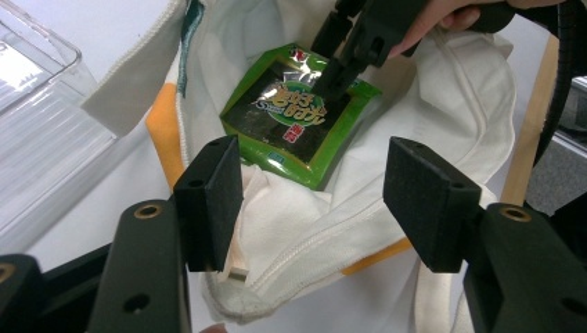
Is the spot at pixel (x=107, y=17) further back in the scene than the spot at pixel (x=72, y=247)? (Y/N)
Y.
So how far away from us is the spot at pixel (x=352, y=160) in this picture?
Depth: 23.1 centimetres.
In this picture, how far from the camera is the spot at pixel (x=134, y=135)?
Roughly 24.6 centimetres.
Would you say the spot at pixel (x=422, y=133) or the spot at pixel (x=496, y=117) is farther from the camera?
The spot at pixel (x=422, y=133) is the more distant one.
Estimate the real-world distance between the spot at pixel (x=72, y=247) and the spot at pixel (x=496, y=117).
It's about 29.9 centimetres.
